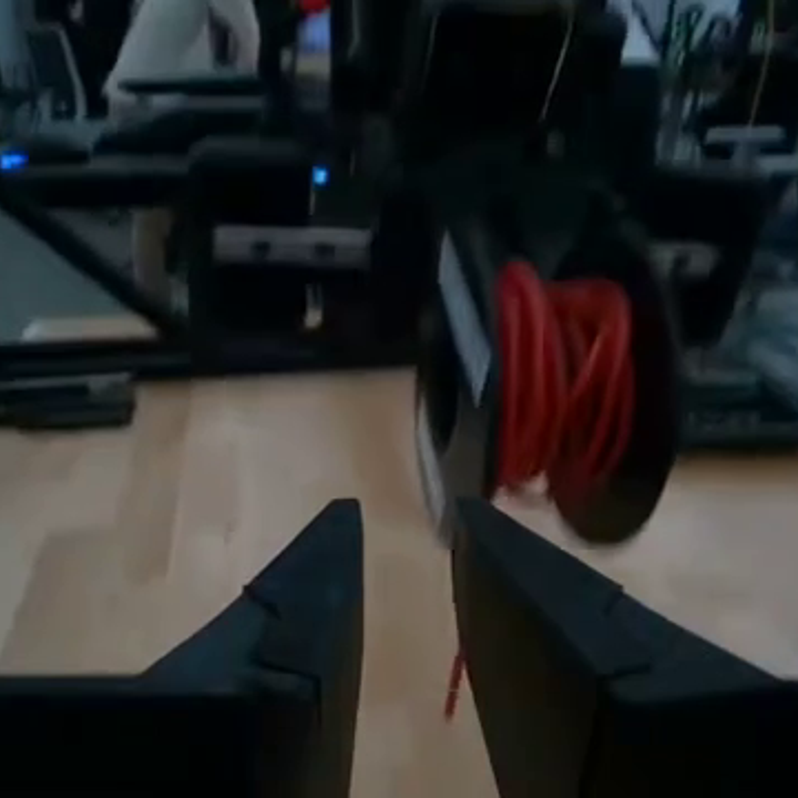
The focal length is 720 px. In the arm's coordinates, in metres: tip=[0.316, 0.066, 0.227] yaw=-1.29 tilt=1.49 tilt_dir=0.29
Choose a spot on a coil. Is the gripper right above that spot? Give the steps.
Coil: pixel (561, 375)
Going straight down, the gripper lands: below the picture
Offset right in the picture ≈ 0.040 m
Offset up in the picture ≈ 0.059 m
Picture right, in the arm's axes = (cos(yaw), sin(yaw)) = (cos(-1.29), sin(-1.29)) = (0.277, -0.961)
Picture up, in the arm's axes = (-sin(yaw), cos(yaw)) = (0.961, 0.277)
Move = offset right * picture right + offset up * picture up = 0.040 * (0.277, -0.961) + 0.059 * (0.961, 0.277) = (0.068, -0.022) m
Goal = tip + move = (0.316, 0.066) + (0.068, -0.022) = (0.384, 0.044) m
Length of the move = sqrt(0.068^2 + (-0.022)^2) = 0.071 m
Lined up (within 0.02 m)? 0.071 >= 0.02, so no
